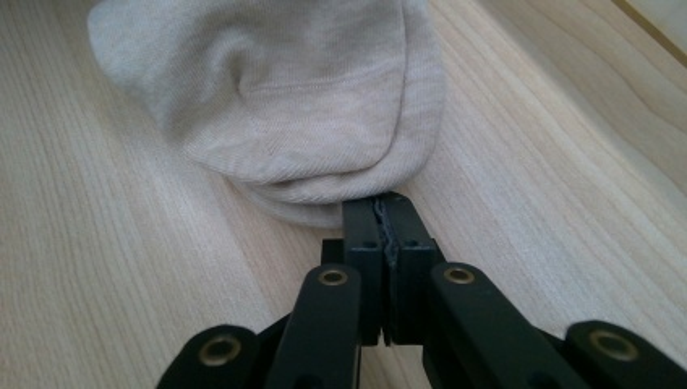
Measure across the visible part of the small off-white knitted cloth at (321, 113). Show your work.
True span ~ 7.0 cm
Opposite edges: (153, 113), (439, 113)
Apparent span = 439 - 153 = 286 px
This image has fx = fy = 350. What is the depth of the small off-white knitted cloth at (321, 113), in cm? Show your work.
Distance from the camera = focal length * true span / apparent span = 350 * 7.0 / 286 = 8.6 cm
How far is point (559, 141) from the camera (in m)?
0.120
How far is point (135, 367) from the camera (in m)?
0.104
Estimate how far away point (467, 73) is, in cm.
12.9
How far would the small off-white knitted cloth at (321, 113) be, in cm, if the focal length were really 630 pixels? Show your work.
Distance from the camera = focal length * true span / apparent span = 630 * 7.0 / 286 = 15.4 cm
